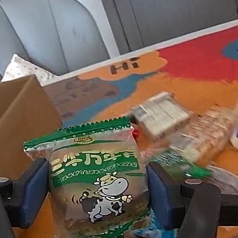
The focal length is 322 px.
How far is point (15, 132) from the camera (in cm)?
30.1
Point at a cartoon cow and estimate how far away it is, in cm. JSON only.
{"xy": [103, 183], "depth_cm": 11.8}
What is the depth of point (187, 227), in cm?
6.9
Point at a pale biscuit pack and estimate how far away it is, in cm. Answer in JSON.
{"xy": [160, 113], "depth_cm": 34.5}
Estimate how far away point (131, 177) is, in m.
0.12
